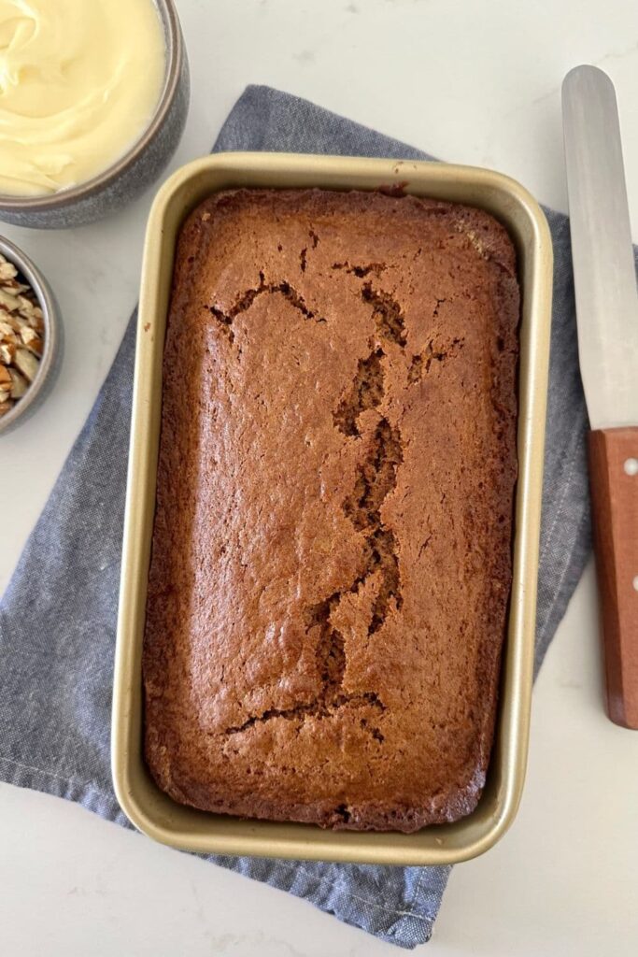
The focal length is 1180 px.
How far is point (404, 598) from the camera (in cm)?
39.0
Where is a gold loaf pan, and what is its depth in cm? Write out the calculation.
Pixel: (141, 512)
Opposite edges: (308, 856), (356, 158)
Span in pixels = √((356 - 308)² + (856 - 158)²) = 700 px
Actual span ≈ 23.3 cm
Depth = focal length · actual span / span in pixels = 1180 · 23.3 / 700 = 39.3 cm
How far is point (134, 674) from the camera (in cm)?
39.3
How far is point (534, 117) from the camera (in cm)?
45.2
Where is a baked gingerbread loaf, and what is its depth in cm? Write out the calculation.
Pixel: (330, 510)
Opposite edges: (316, 821), (349, 194)
Span in pixels = √((349 - 316)² + (821 - 194)²) = 628 px
Actual span ≈ 21.0 cm
Depth = focal length · actual span / span in pixels = 1180 · 21.0 / 628 = 39.5 cm
